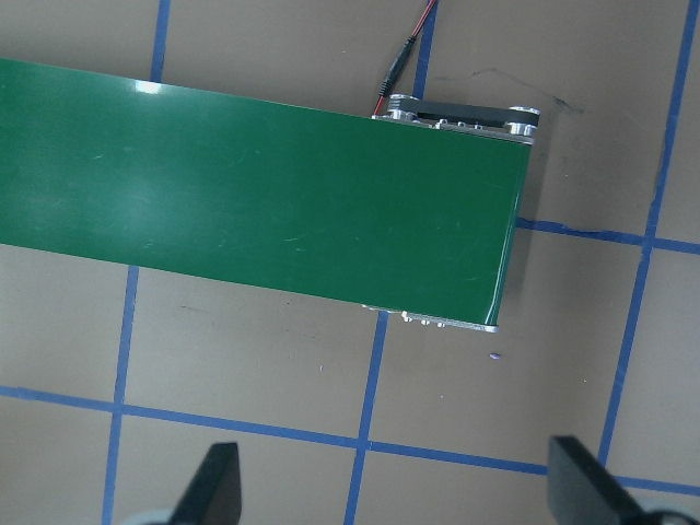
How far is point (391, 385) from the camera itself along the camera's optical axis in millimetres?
495

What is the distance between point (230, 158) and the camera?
0.401 m

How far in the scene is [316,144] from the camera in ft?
1.311

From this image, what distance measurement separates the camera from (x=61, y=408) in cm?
50.0

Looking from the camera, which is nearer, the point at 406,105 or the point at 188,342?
the point at 406,105

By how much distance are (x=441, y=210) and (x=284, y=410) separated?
0.825 feet

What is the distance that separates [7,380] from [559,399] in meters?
0.545

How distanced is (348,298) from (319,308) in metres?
0.083

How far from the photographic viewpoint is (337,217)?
0.405 metres

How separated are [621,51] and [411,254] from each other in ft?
0.912

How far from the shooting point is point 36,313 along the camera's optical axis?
490 mm

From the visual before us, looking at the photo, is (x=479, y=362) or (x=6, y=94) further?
(x=479, y=362)

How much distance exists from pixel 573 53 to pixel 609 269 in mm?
205

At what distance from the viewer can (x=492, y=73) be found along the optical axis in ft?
1.525

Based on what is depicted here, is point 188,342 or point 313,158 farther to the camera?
point 188,342

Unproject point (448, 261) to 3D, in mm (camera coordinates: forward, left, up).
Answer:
(410, -77, 0)

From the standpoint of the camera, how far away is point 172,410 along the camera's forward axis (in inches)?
19.66

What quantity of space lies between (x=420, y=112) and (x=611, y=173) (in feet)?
0.646

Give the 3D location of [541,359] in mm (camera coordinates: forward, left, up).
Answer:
(492, -182, -95)

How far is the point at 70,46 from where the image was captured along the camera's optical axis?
1.525 feet

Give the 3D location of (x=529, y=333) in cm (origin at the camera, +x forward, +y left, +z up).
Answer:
(48.9, -17.0, -6.9)
